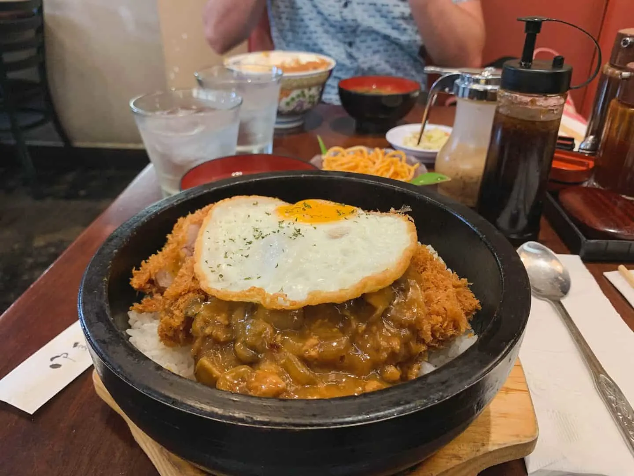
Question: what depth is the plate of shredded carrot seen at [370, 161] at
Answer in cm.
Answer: 58.6

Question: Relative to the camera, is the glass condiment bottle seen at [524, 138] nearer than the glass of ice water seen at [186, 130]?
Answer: Yep.

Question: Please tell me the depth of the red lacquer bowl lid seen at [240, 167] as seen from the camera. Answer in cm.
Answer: 55.8

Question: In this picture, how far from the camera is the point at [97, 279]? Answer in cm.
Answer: 36.5

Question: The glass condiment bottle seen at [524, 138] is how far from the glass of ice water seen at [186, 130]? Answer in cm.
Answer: 28.0

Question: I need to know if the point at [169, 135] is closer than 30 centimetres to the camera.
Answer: Nope.

